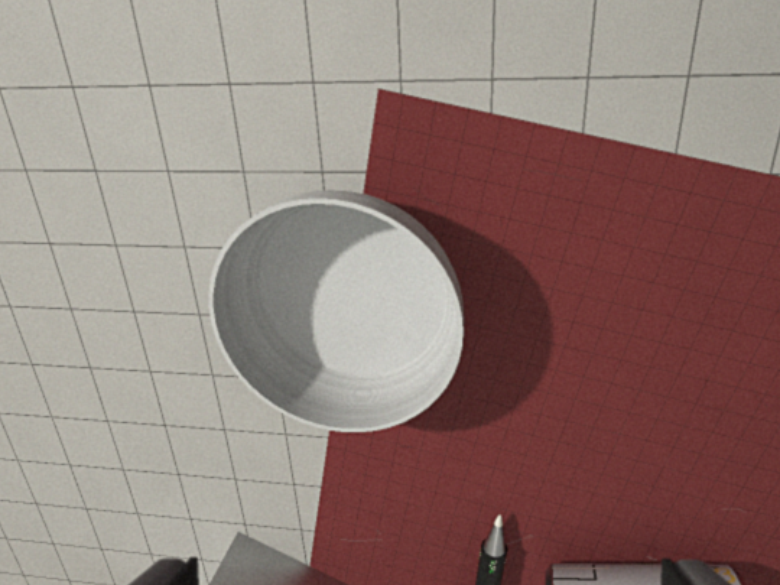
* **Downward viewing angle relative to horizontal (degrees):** 63°
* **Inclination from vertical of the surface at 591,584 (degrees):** 3°
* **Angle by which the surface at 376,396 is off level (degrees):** 71°
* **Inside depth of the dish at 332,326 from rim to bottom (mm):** 37 millimeters
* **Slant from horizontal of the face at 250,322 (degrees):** 69°
